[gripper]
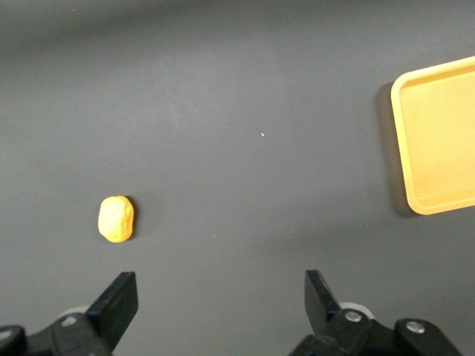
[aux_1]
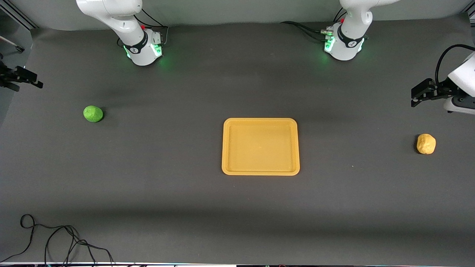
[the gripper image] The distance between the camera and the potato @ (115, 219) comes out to 54.1 cm.
